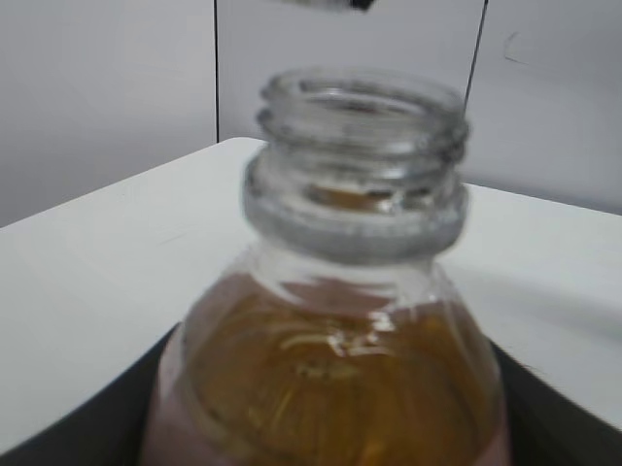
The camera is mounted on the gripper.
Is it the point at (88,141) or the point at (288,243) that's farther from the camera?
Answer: In this photo, of the point at (88,141) and the point at (288,243), the more distant one is the point at (88,141).
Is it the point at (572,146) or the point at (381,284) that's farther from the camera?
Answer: In this photo, of the point at (572,146) and the point at (381,284), the more distant one is the point at (572,146).
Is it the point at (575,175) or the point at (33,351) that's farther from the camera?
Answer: In this photo, of the point at (575,175) and the point at (33,351), the more distant one is the point at (575,175).
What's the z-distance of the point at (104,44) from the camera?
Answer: Seen from the camera, the point at (104,44) lies at a depth of 58.4 cm.
